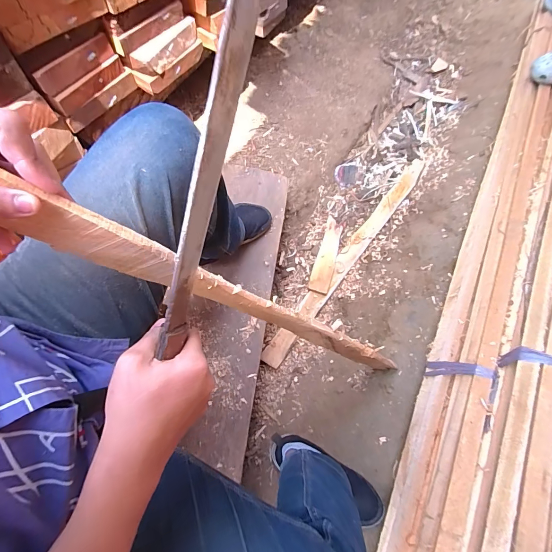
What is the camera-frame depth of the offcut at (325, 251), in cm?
101.5
